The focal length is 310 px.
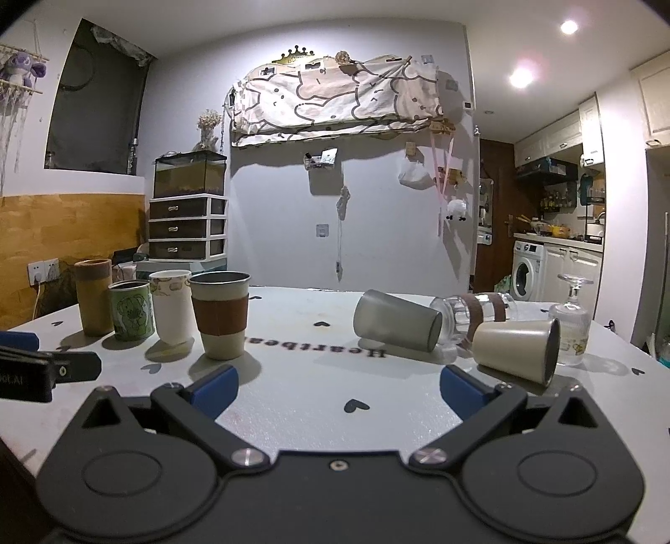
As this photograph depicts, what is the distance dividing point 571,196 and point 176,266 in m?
3.18

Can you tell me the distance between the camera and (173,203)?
1.12 meters

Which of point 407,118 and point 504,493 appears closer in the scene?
point 504,493

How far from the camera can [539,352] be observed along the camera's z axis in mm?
269

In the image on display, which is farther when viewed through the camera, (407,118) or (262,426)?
(407,118)

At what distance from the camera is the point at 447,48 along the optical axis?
1.02m

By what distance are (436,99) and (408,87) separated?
0.13 metres

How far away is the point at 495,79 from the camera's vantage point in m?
1.50

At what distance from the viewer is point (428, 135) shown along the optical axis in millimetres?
1118

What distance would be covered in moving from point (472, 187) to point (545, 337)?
3.458 feet

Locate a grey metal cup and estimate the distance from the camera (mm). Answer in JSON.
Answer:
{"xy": [396, 319], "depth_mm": 400}

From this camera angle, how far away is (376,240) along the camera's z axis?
4.139ft

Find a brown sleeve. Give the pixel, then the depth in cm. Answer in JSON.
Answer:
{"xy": [220, 319], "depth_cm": 33.6}

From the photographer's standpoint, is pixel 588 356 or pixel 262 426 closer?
pixel 262 426

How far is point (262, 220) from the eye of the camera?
131.3 centimetres

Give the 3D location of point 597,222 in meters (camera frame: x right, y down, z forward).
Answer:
(1.739, -0.461, 1.544)

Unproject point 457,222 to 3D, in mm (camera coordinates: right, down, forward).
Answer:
(470, -277, 1188)

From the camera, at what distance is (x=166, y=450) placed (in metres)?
0.05

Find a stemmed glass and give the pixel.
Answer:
(572, 322)

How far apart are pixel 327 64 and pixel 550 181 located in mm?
2592

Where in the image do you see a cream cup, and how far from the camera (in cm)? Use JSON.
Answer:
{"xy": [517, 350], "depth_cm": 29.5}
